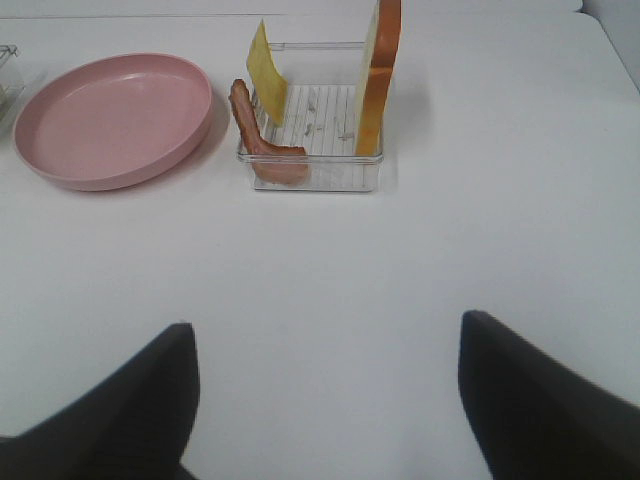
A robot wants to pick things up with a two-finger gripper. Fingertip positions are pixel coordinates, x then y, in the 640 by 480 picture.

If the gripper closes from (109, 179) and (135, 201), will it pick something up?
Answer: No

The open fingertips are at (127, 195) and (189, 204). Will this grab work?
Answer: No

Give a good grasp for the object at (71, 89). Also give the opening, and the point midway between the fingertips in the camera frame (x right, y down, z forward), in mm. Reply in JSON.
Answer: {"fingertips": [[164, 126], [222, 130]], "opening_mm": 64, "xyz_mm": [-135, -99, 536]}

